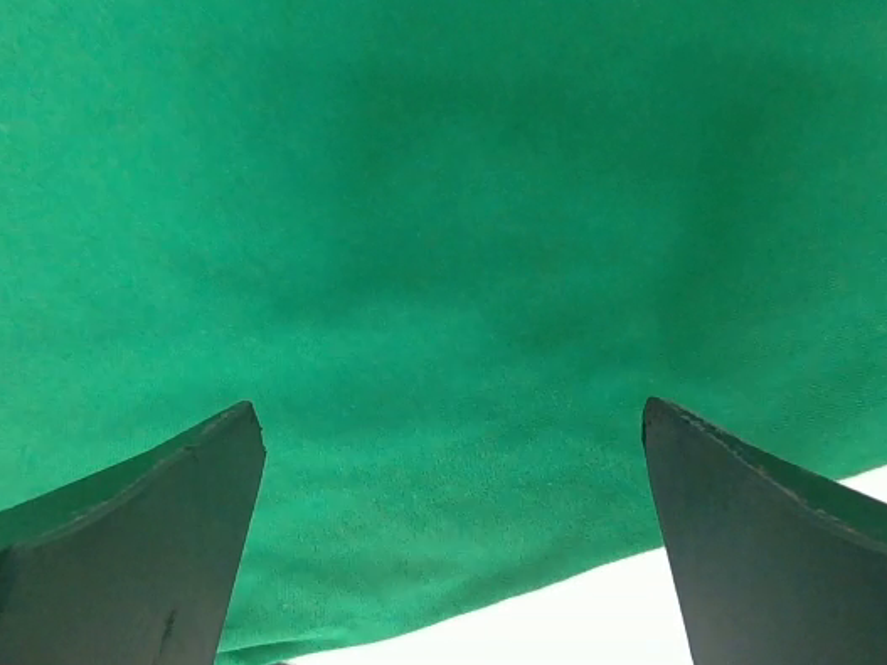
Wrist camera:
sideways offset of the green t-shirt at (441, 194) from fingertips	left 0.3 cm
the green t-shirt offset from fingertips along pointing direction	4.7 cm
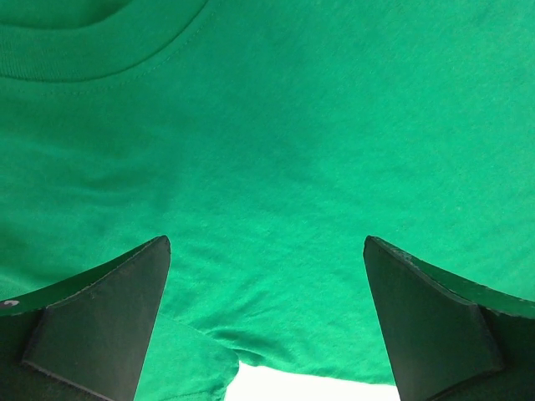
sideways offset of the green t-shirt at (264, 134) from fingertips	left 0.1 cm
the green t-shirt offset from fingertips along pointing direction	4.9 cm
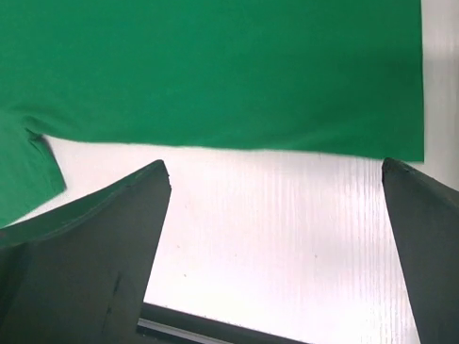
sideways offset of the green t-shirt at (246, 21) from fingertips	left 2.4 cm
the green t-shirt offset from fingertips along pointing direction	15.5 cm
